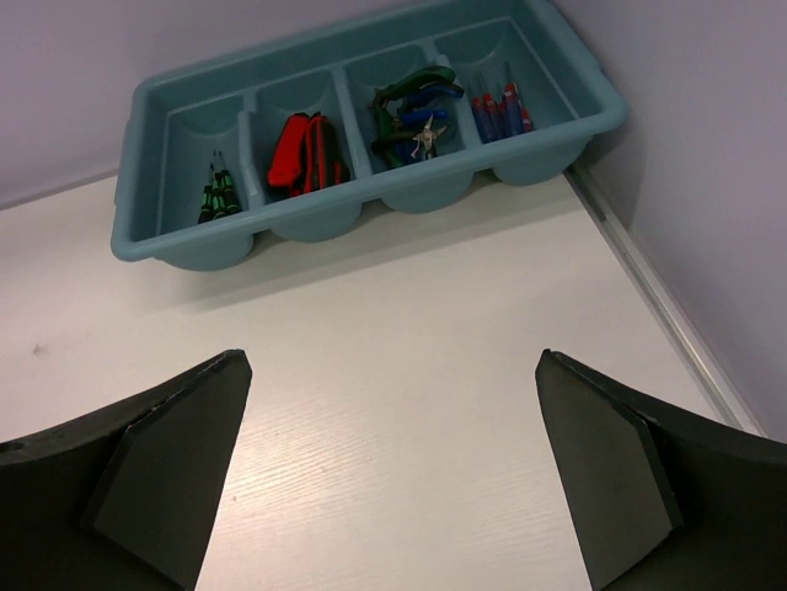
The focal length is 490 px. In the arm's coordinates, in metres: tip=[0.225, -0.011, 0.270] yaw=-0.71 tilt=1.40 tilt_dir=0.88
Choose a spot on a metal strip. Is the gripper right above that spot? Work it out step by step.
Metal strip: pixel (652, 297)
Where the gripper would land: (449, 499)
Error right in the image ~ 0.199 m
Error up in the image ~ 0.171 m
Image right, in the arm's axes = (cos(yaw), sin(yaw)) = (cos(-0.71), sin(-0.71)) = (0.758, -0.652)
Image up, in the arm's axes = (-sin(yaw), cos(yaw)) = (0.652, 0.758)
Move = error right * image right + error up * image up = 0.199 * (0.758, -0.652) + 0.171 * (0.652, 0.758) = (0.262, 0.000) m
Target = tip + move = (0.225, -0.011) + (0.262, 0.000) = (0.487, -0.011) m
Distance to move = sqrt(0.262**2 + 0.000**2) = 0.262 m
Lined up (within 0.02 m)? 0.262 >= 0.02, so no
